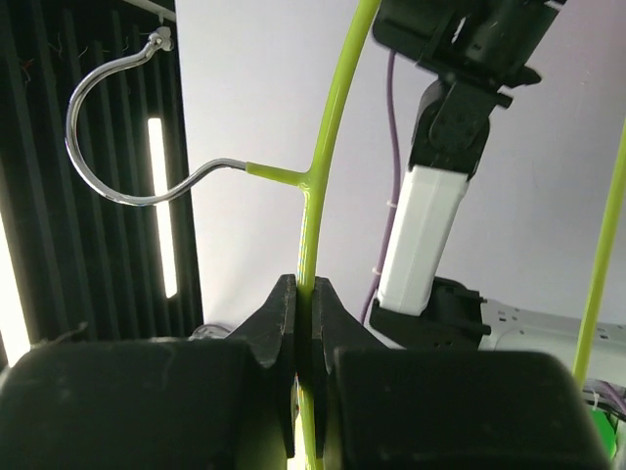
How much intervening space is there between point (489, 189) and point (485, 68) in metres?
0.458

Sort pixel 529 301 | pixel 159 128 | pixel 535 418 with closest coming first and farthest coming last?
pixel 535 418, pixel 529 301, pixel 159 128

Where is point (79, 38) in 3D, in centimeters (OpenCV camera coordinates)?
(-106.3, -88.6, 171.4)

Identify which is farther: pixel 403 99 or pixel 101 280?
pixel 101 280

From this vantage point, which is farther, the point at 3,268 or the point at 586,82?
the point at 3,268

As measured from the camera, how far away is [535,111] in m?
0.654

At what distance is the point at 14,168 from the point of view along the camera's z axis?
1.485m

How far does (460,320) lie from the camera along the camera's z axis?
0.425 m

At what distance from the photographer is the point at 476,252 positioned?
0.749 m

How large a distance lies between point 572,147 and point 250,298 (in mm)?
712

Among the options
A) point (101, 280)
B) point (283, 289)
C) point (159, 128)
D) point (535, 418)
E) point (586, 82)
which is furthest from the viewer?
point (159, 128)

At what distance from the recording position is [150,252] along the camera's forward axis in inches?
87.39

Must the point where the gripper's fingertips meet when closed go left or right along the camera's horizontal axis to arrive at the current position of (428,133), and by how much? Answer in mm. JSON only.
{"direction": "right", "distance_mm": 100}

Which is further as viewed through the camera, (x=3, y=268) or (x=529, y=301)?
(x=3, y=268)

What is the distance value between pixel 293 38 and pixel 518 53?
53.1cm

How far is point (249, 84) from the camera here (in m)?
0.770

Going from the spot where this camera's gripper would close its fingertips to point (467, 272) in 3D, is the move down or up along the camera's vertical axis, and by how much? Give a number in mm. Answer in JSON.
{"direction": "down", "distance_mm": 58}

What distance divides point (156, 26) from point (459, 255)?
2.260 m

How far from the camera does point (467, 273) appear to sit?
76.7 centimetres

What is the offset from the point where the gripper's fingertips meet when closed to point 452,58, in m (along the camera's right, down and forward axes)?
(0.113, -0.159, 0.155)

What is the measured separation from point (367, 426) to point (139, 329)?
7.943ft

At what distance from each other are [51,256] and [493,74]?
1832 mm

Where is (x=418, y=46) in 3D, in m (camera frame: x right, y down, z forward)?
(0.081, -0.147, 0.297)

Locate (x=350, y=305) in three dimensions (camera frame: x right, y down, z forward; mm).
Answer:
(80, 158, 852)

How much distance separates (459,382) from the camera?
0.032 metres

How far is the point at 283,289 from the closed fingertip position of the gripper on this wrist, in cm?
2.9

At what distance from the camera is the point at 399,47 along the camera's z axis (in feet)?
0.987
